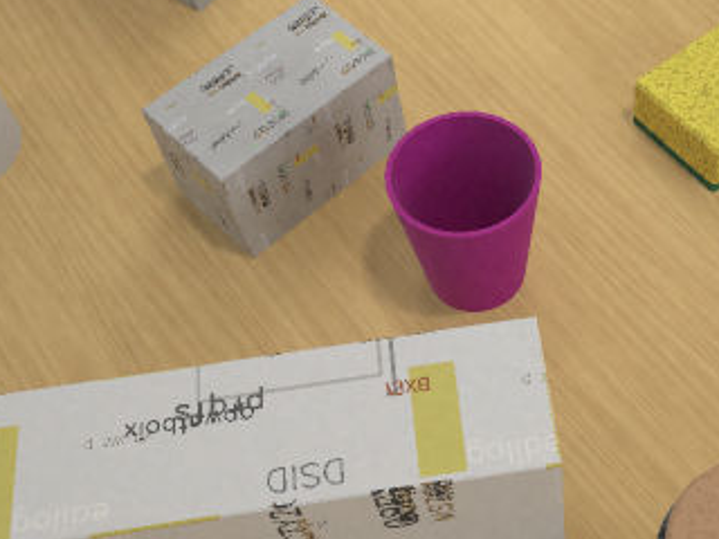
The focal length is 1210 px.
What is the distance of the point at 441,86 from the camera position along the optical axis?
0.75 meters

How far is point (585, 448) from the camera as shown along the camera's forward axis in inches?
23.94

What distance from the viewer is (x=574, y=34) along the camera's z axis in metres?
0.76

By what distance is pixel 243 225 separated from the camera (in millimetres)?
677

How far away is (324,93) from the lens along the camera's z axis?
2.173 ft

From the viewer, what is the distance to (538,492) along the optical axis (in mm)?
410

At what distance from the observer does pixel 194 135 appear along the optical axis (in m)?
0.66
